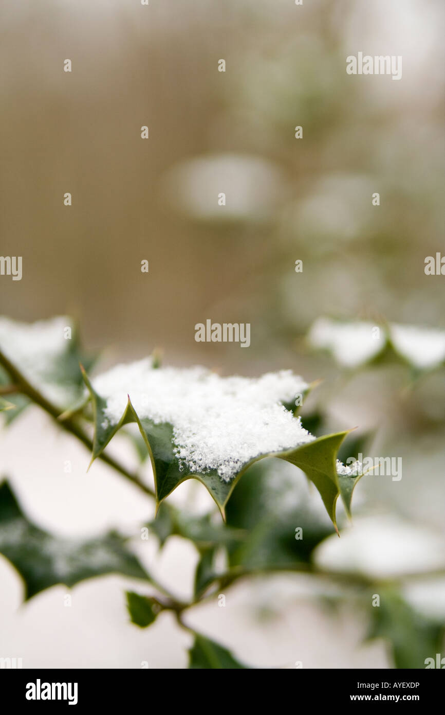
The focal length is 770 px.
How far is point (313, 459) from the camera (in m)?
0.147
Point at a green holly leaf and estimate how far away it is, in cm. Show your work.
Location: (211, 480)
Endpoints: (95, 433), (349, 482)
Size in the image = √((349 - 95)² + (482 - 433)²) = 259 px
Physical size ≈ 5.0 cm
Distance from the camera = focal length × physical size / size in the image = 770 × 5.0 / 259 = 14.9 cm
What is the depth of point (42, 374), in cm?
22.3
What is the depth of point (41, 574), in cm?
19.9
